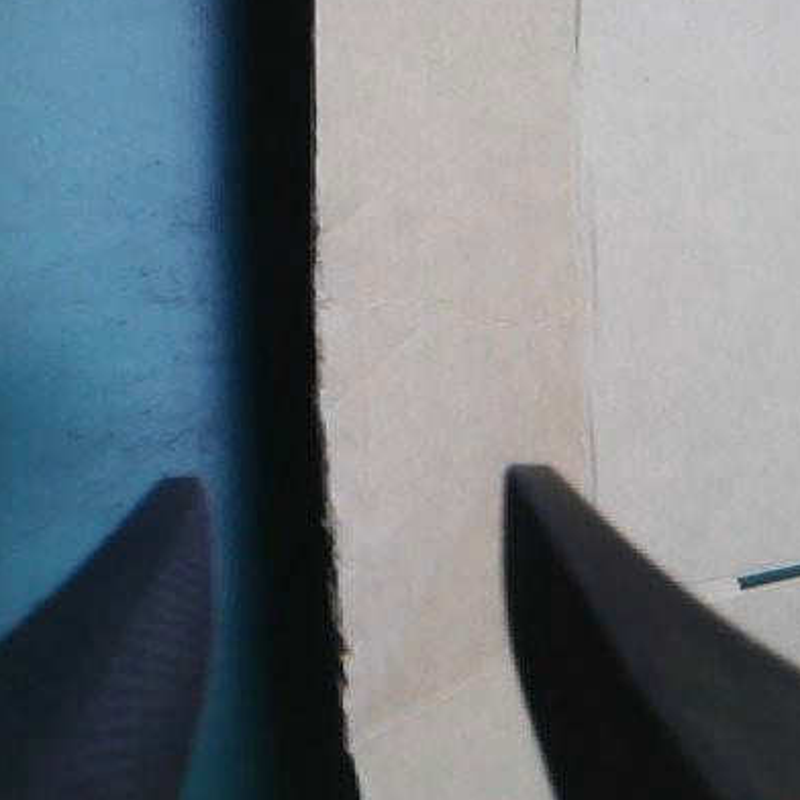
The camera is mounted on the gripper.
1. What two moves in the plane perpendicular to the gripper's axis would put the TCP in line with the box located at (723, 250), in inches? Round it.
The gripper should go 5 inches right and 1 inch down.
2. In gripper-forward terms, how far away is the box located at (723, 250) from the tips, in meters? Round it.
That'd be 0.19 meters.
